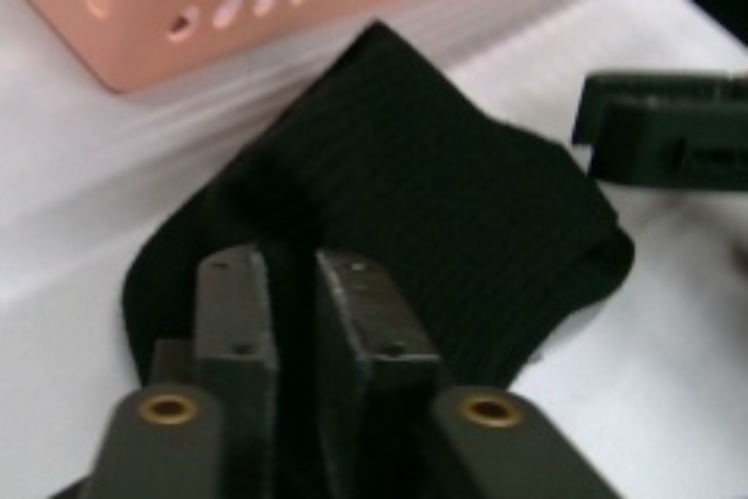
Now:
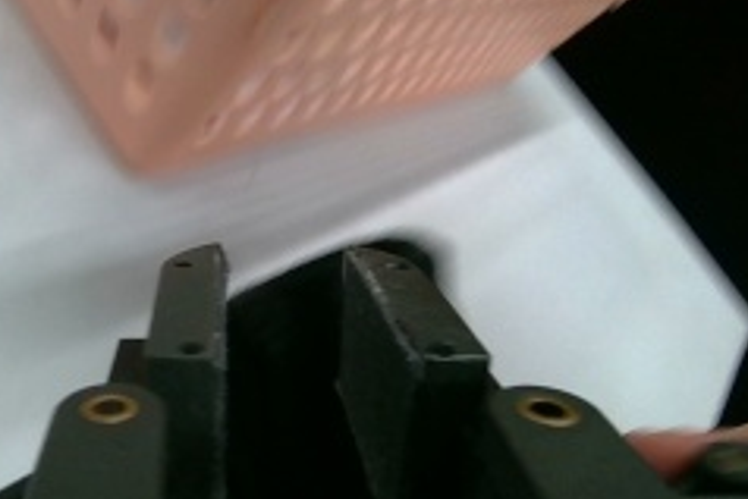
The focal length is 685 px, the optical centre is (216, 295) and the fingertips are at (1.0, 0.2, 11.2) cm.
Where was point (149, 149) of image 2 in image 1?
[123, 62]
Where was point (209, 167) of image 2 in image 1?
[195, 74]
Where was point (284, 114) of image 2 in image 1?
[267, 0]
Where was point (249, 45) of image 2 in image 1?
out of view
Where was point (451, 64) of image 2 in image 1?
out of view
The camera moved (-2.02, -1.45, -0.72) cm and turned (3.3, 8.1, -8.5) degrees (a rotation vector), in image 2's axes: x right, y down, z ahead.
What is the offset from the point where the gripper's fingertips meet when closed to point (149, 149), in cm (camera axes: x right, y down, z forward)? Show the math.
In image 1: (123, 62)
Lens distortion: small
Corrected for the turn = (123, 62) rotated by (-3.3, -8.1, 8.5) degrees = (58, 81)
Shift in x = 58 - 149 = -91 px
Pixels from centre = 58 - 216 = -158 px
Depth = (focal length * move right - pixels from centre * move ahead) / shift = (685 * (-2.02) - (-158) * (-0.72)) / (-91) = (-1383.7 - 113.76) / (-91) = -1497.46 / (-91) = 16.5 cm
Right of the camera = (x - centre x) * depth / focal length = (149 - 216) * 16.5 / 685 = -1.6 cm
Down from the camera = (y - centre y) * depth / focal length = (149 - 295) * 16.5 / 685 = -3.5 cm
From the fingertips = (right, down, depth) - fingertips = (-1.6, -3.5, 16.5) - (1.0, 0.2, 11.2) = (-2.6, -3.7, 5.3) cm
Would closing now pinch that exact spot? no
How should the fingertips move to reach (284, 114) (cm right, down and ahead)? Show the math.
In image 1: (267, 0)
Lens distortion: small
Corrected for the turn = (267, 0) rotated by (-3.3, -8.1, 8.5) degrees = (209, 50)
Shift in x = 209 - 284 = -75 px
Pixels from centre = 209 - 216 = -7 px
Depth = (focal length * move right - pixels from centre * move ahead) / shift = (685 * (-2.02) - (-7) * (-0.72)) / (-75) = (-1383.7 - 5.04) / (-75) = -1388.74 / (-75) = 18.5 cm
Right of the camera = (x - centre x) * depth / focal length = (284 - 216) * 18.5 / 685 = 1.8 cm
Down from the camera = (y - centre y) * depth / focal length = (114 - 295) * 18.5 / 685 = -4.9 cm
From the fingertips = (right, down, depth) - fingertips = (1.8, -4.9, 18.5) - (1.0, 0.2, 11.2) = (0.8, -5.1, 7.3) cm
Would closing now pinch that exact spot? no
